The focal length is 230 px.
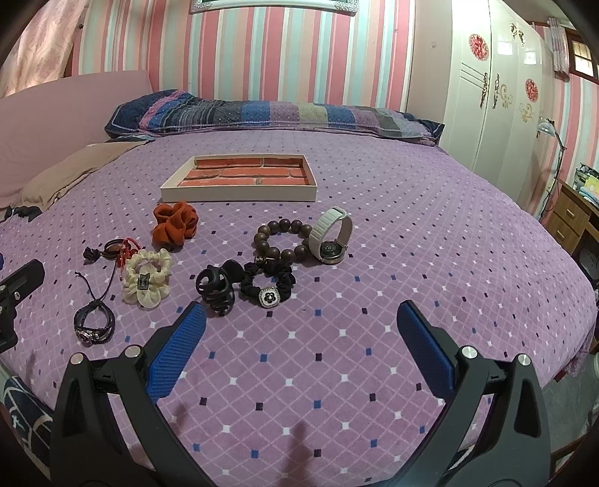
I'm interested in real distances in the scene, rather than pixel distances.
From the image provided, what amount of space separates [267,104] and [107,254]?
48.77 inches

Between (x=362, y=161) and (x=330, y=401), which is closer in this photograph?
(x=330, y=401)

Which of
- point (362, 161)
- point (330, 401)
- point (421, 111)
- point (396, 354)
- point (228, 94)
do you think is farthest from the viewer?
point (228, 94)

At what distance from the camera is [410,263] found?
322 millimetres

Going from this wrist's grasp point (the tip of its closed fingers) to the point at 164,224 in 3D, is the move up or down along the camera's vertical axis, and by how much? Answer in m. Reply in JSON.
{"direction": "up", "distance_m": 0.056}

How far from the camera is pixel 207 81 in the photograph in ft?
4.874

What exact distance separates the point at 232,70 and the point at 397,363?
2052 mm

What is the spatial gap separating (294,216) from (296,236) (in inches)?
2.57

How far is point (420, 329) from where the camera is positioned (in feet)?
0.269

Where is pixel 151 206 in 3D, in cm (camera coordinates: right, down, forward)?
(-31.4, -6.9, 41.9)

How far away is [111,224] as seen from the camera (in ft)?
1.145

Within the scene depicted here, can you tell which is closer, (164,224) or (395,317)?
(395,317)

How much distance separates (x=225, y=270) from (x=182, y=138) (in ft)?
3.490

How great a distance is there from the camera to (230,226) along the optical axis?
374 millimetres

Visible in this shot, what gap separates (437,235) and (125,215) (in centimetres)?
63.3

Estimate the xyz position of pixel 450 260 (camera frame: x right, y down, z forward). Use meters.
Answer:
(0.257, 0.038, 0.332)

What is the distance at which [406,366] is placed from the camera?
198mm

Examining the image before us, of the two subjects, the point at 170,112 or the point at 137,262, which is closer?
the point at 137,262

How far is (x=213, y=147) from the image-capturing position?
0.838 meters

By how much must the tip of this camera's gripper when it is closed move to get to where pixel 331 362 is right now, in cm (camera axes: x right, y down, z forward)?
(3.1, 8.6, 7.6)

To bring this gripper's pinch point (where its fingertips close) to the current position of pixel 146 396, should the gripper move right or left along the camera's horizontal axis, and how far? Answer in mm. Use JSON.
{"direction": "left", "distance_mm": 45}

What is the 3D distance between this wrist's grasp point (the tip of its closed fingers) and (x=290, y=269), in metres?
0.150

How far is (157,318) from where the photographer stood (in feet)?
0.720

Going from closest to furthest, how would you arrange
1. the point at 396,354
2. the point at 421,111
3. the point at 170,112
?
the point at 396,354
the point at 170,112
the point at 421,111

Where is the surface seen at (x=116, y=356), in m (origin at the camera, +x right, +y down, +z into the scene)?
(-0.201, 0.130, 0.171)

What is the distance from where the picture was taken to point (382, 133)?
1.244 m

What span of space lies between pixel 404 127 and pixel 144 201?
1507 millimetres
